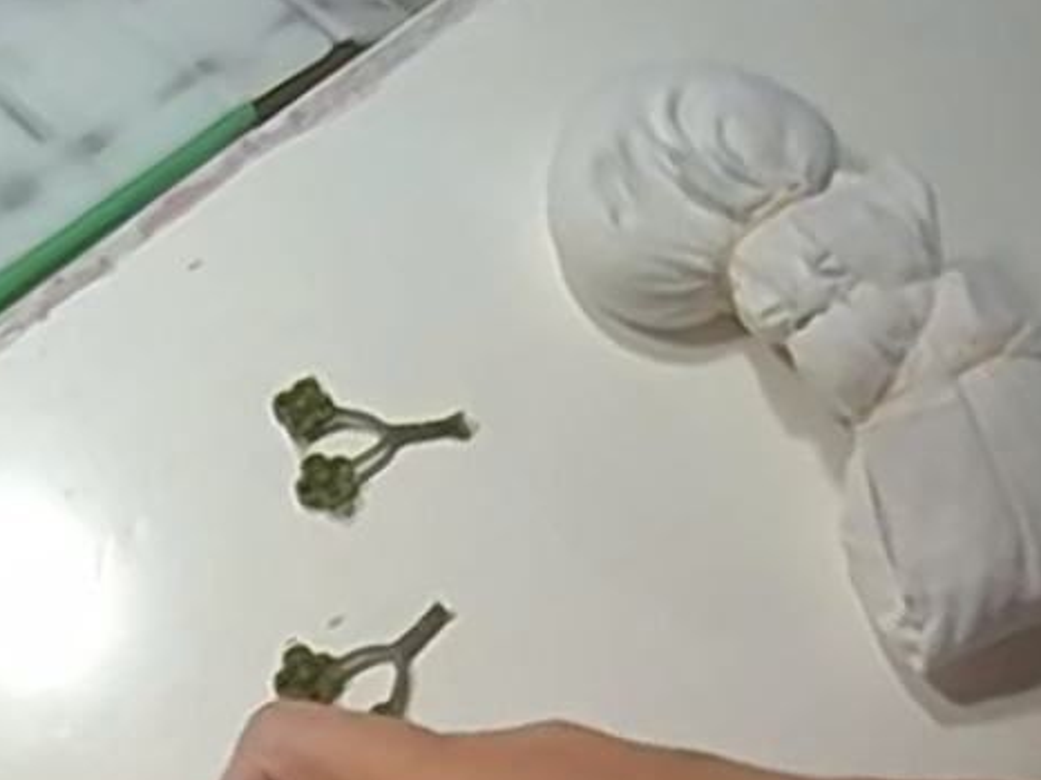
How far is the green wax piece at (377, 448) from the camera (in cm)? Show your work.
Edges: (276, 394), (471, 440)
Physical size ≈ 4.8 cm
Apparent size = √((471 − 276)² + (440 − 394)²) = 200 px
Focal length ≈ 1600 px
Distance = focal length × physical size / apparent size = 1600 × 4.8 / 200 = 38.4 cm
